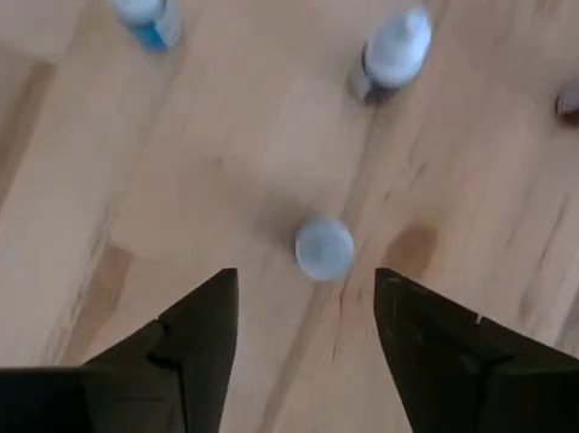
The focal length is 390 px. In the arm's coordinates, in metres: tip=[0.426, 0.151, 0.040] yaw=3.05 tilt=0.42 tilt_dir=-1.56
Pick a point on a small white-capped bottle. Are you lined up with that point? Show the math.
Small white-capped bottle: pixel (158, 19)
Spot straight below the gripper: (309, 281)
Error right in the picture: about -0.051 m
Error up in the picture: about 0.087 m
Picture right, in the arm's axes = (cos(yaw), sin(yaw)) = (cos(3.05), sin(3.05)) = (-0.996, 0.091)
Picture up, in the arm's axes = (-sin(yaw), cos(yaw)) = (-0.091, -0.996)
Move = error right * picture right + error up * picture up = -0.051 * (-0.996, 0.091) + 0.087 * (-0.091, -0.996) = (0.043, -0.091) m
New position = tip + move = (0.426, 0.151) + (0.043, -0.091) = (0.469, 0.060) m
Length of the move = sqrt(0.043^2 + (-0.091)^2) = 0.101 m
Lined up (within 0.02 m)? 0.101 >= 0.02, so no
